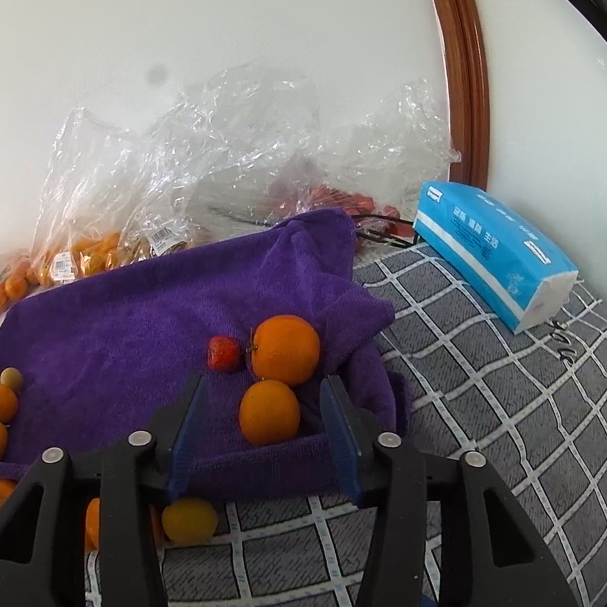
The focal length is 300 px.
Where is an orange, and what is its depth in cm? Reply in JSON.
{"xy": [270, 419], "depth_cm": 13.7}
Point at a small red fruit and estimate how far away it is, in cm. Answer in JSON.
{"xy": [222, 353], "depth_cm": 18.5}
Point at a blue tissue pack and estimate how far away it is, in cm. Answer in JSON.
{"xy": [496, 262], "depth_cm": 17.3}
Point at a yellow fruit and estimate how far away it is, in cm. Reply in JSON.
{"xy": [189, 520], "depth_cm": 10.8}
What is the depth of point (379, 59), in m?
0.311
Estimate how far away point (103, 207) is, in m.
0.327
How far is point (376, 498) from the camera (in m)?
0.061
